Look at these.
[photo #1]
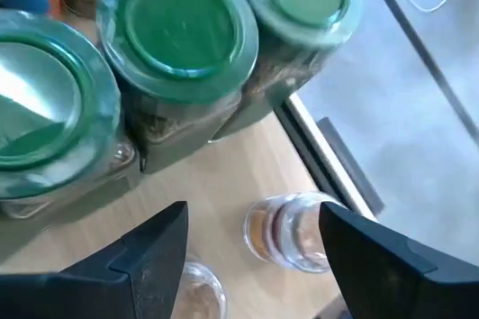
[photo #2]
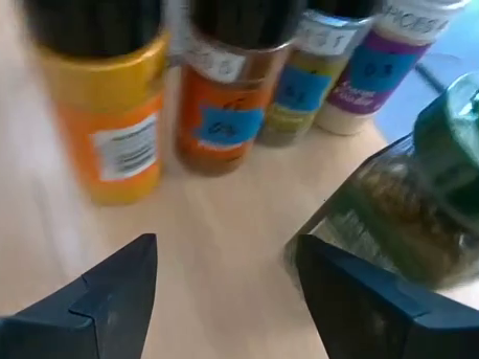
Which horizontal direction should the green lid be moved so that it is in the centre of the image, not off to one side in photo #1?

right

